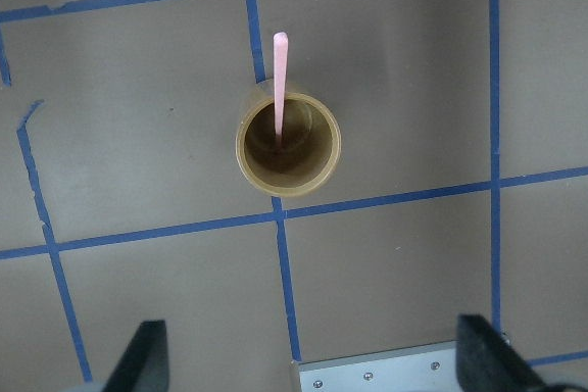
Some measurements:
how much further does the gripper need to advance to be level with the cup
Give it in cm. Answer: 26.6
